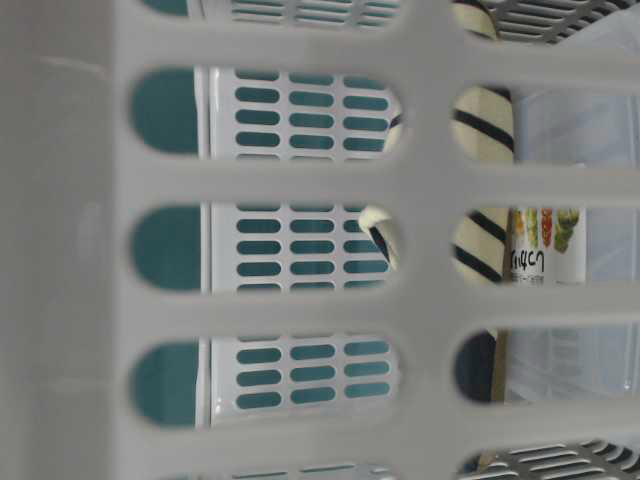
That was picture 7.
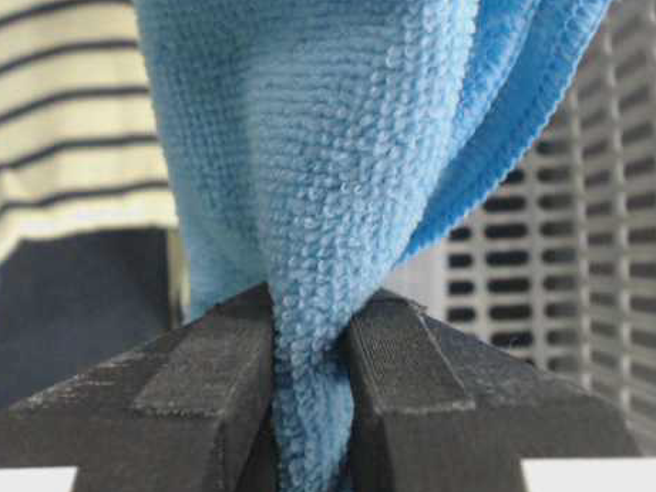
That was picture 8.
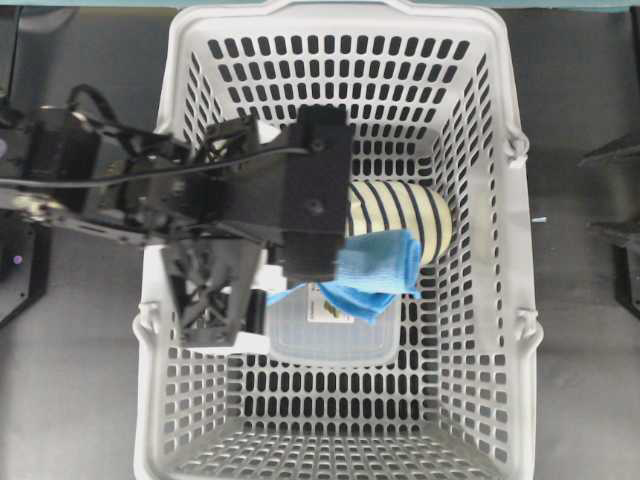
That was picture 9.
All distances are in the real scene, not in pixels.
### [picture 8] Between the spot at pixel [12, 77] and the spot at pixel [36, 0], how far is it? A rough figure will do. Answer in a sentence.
My estimate is 3 cm.

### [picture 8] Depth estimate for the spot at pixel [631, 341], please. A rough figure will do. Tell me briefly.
Somewhere near 37 cm.

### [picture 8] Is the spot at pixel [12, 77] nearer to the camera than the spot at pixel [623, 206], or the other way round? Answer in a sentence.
Pretty sure it's the spot at pixel [12, 77].

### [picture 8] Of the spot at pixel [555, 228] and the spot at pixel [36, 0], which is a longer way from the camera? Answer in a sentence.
The spot at pixel [555, 228] sits farther back.

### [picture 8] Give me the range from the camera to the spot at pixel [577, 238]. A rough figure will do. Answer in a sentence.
I'd estimate 41 cm.

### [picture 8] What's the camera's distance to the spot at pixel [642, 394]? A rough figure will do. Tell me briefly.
Approximately 36 cm.

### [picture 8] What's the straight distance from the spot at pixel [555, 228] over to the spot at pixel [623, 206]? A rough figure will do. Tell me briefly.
Approximately 6 cm.

